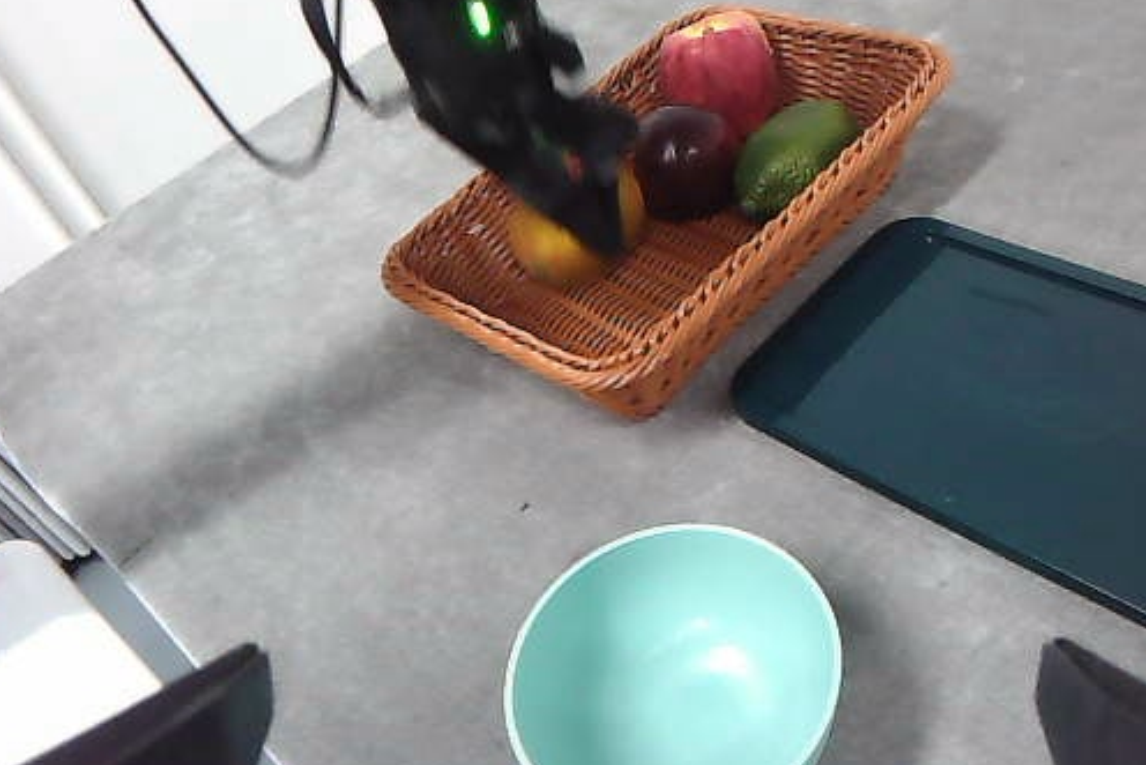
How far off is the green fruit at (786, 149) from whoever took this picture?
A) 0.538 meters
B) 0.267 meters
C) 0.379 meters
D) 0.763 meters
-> A) 0.538 meters
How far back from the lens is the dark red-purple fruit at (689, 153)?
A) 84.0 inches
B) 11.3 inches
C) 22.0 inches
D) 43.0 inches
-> C) 22.0 inches
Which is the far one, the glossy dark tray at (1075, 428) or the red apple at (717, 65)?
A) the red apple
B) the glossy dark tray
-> A) the red apple
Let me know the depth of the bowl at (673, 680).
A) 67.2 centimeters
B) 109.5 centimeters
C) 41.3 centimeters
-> C) 41.3 centimeters
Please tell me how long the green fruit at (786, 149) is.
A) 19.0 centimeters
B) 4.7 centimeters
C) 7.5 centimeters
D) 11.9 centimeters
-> C) 7.5 centimeters
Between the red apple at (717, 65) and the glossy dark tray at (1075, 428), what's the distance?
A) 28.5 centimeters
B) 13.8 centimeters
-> A) 28.5 centimeters
